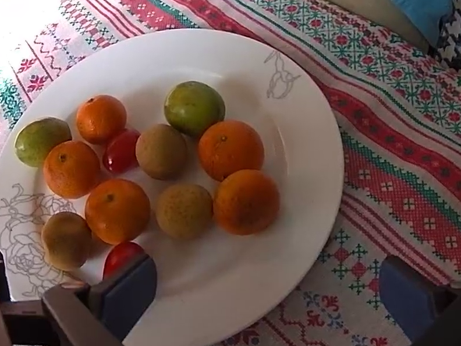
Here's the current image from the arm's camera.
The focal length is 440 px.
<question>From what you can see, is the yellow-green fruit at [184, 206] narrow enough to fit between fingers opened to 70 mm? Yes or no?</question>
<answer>yes</answer>
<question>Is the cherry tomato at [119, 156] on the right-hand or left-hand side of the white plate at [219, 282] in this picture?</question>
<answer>left</answer>
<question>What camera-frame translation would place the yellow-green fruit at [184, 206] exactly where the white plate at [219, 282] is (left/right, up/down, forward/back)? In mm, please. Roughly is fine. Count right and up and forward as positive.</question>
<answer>[16, -35, -1]</answer>
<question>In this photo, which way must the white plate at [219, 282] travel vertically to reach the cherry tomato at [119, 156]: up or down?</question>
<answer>up</answer>
